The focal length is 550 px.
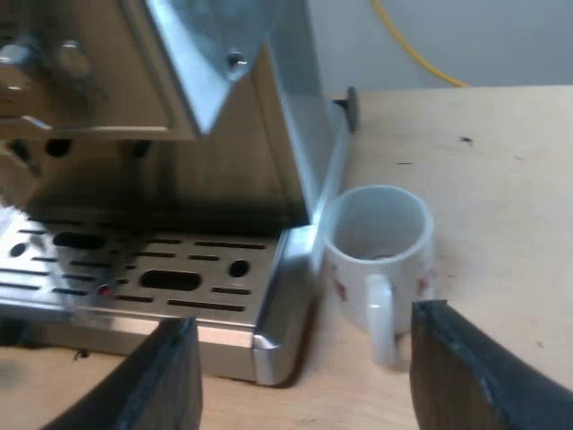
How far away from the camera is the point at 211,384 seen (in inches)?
17.37

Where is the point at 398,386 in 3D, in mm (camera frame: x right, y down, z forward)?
(78, 122, 414)

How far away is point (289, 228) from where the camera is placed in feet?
1.545

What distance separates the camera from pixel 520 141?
0.579m

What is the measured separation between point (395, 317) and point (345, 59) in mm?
817

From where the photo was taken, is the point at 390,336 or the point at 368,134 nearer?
the point at 390,336

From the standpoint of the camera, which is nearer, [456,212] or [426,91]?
[456,212]

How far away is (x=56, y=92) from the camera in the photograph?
289mm

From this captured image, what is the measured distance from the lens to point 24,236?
1.711 ft

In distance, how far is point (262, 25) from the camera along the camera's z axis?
1.175ft

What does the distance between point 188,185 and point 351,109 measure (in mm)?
231

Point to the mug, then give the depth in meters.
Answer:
(380, 242), 0.461 meters

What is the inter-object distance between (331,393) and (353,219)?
0.136m

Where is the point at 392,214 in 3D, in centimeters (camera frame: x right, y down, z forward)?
(7.8, -0.8, 43.8)

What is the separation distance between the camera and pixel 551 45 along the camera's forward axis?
997 millimetres

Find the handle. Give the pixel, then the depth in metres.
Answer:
[382, 318], 0.370 metres

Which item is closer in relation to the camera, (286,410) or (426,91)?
(286,410)

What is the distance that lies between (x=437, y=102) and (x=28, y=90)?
1.566ft

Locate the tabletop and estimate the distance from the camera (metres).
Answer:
(500, 161), 0.563 metres

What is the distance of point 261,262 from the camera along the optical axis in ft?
1.467
